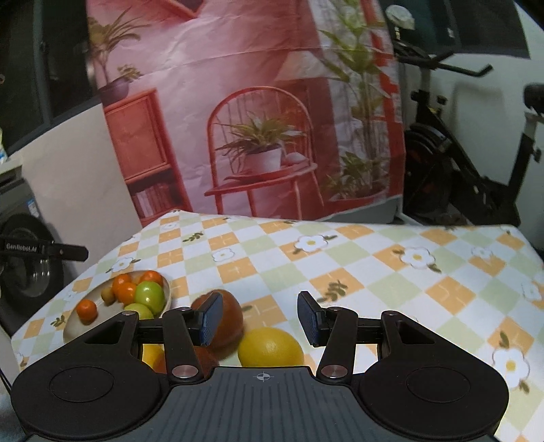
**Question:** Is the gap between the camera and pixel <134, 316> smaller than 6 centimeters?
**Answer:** no

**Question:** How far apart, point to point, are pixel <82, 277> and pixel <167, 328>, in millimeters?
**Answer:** About 551 millimeters.

